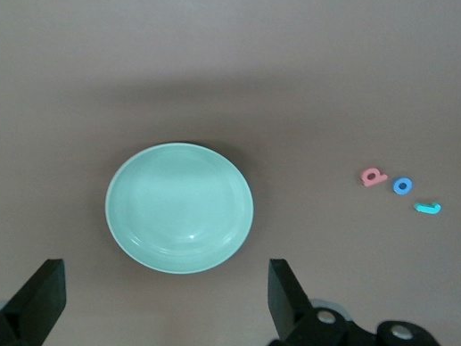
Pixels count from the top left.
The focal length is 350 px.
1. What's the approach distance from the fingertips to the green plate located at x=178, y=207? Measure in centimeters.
About 31.9 cm
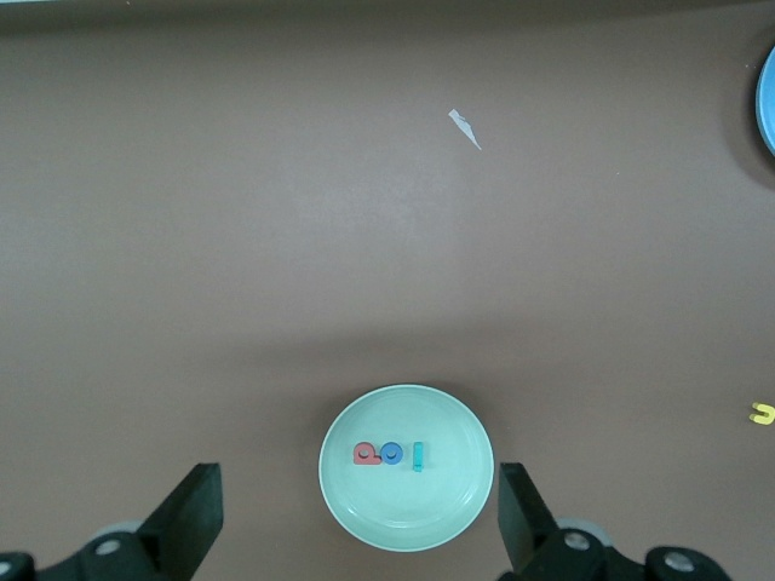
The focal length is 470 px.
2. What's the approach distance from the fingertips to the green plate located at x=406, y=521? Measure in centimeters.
About 36.8 cm
